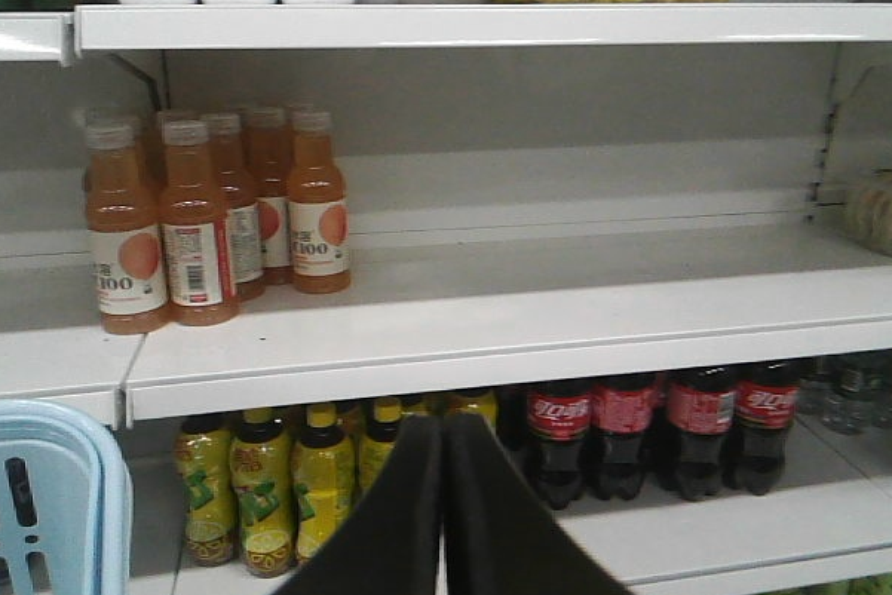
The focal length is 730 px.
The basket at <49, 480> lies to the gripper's left.
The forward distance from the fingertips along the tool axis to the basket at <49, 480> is 17.7 cm.
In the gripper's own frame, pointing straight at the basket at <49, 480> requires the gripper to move down.
